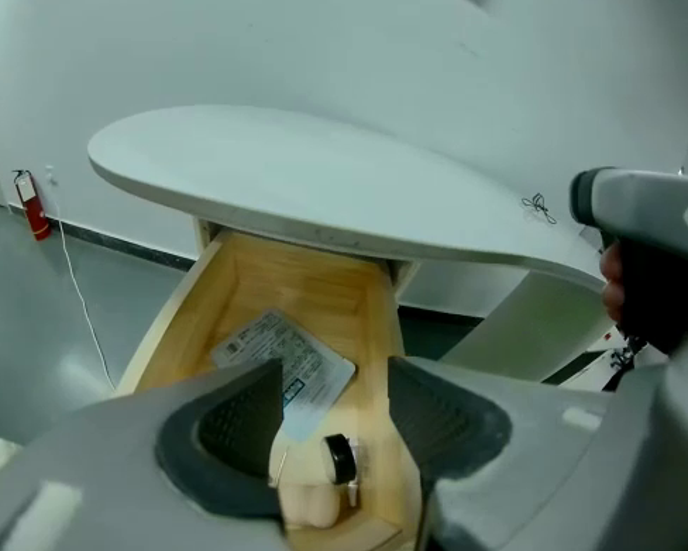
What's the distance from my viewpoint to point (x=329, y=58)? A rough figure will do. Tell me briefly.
Maybe 374 mm.
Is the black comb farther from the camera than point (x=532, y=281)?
I can't see the black comb here.
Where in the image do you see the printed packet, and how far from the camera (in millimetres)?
(x=279, y=350), 266 mm
